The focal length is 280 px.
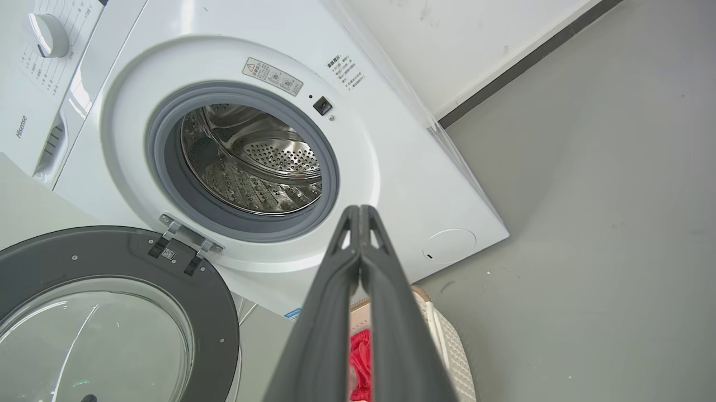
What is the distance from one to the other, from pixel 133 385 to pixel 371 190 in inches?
21.47

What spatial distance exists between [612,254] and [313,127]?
1.861 feet

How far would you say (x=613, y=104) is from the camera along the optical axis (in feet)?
2.083

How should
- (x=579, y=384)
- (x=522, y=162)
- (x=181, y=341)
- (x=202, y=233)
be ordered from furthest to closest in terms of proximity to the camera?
(x=522, y=162), (x=202, y=233), (x=181, y=341), (x=579, y=384)

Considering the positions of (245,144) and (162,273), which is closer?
(162,273)

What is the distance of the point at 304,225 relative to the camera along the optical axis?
0.596 m

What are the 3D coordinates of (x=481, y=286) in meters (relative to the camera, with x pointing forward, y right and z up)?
(0.607, 0.279, -0.194)

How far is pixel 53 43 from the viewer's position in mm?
357

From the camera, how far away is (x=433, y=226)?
0.572m

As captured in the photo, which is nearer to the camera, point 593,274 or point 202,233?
point 593,274

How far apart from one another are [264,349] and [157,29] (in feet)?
3.457

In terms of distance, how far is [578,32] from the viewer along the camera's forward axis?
0.858 metres

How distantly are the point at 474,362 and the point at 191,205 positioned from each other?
2.125 feet

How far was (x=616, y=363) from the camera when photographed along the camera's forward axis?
0.387 m

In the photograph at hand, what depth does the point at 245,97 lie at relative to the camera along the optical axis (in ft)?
1.386

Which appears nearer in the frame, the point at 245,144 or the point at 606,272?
the point at 606,272

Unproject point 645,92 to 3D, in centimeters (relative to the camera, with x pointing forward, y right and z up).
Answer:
(59.4, 66.0, 24.2)

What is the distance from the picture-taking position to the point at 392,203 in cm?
53.1

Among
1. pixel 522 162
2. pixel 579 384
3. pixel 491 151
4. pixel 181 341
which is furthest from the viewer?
pixel 491 151

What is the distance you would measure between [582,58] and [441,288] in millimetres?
791

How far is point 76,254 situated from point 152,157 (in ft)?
0.676

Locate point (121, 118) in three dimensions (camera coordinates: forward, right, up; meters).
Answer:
(0.446, -0.386, 0.133)

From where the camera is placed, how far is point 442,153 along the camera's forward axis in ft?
1.526
